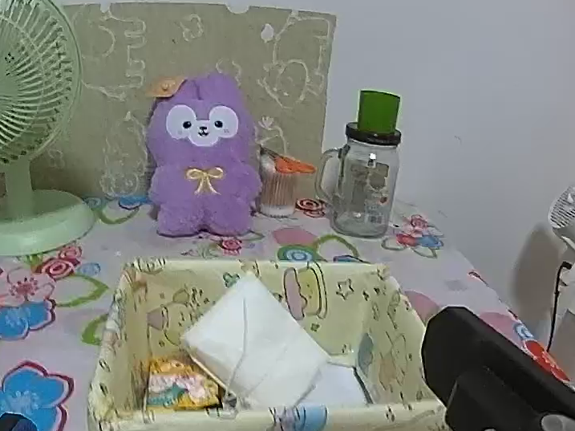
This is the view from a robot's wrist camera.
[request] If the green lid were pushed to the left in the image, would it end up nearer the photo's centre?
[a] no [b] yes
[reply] b
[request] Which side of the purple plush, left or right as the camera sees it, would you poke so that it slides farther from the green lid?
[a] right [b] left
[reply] a
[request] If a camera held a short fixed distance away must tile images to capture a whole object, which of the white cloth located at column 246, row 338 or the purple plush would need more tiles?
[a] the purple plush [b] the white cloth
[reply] a
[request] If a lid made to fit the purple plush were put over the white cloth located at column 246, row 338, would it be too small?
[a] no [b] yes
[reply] a
